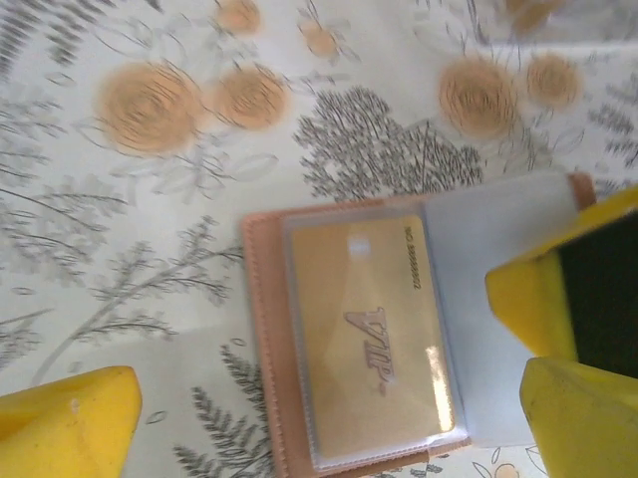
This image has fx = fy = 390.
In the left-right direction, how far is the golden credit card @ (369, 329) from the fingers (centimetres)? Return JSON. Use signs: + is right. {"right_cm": 1.7}
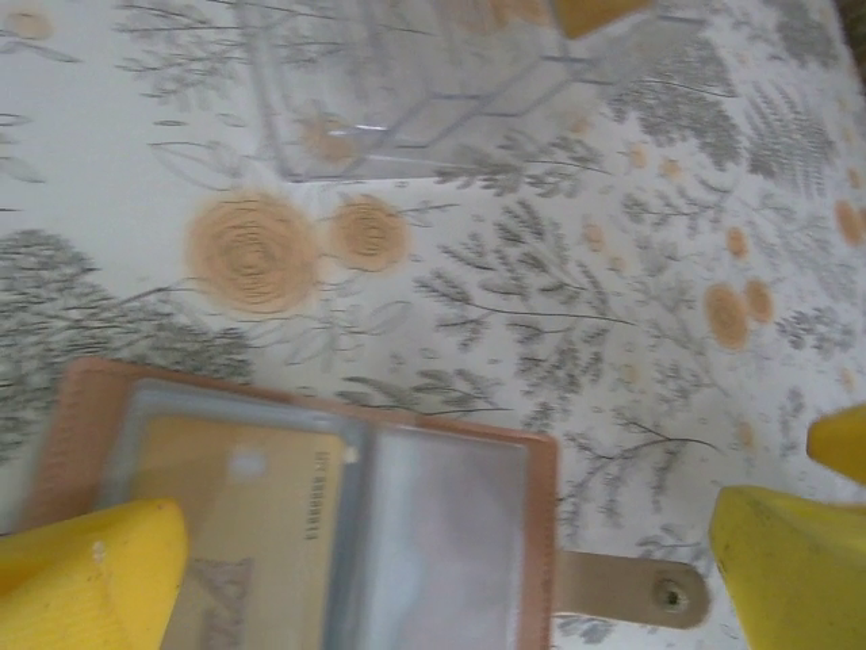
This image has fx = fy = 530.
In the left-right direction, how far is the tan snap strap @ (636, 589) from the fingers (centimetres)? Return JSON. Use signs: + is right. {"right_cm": 6.8}
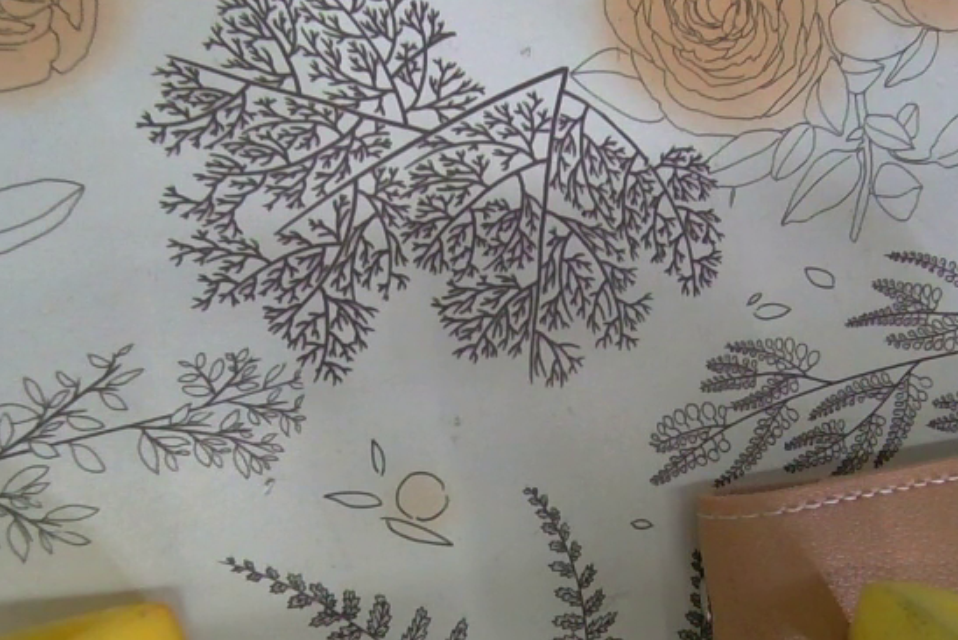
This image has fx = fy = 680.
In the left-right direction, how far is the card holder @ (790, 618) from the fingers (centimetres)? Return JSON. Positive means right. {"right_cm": 4.0}
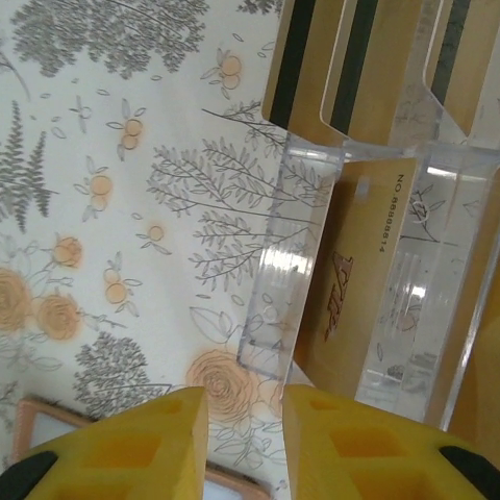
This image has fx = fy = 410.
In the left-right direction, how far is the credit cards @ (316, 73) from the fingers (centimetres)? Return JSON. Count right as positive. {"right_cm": 3.1}
